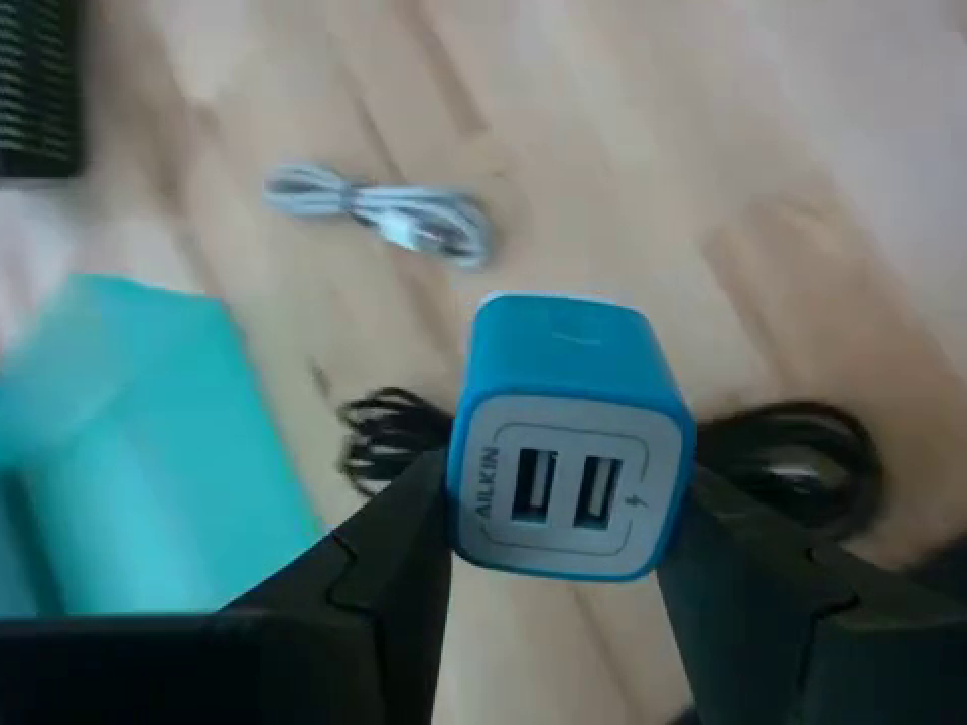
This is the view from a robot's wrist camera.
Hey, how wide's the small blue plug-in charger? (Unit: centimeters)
3.3 cm
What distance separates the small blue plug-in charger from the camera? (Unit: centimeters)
9.1 cm
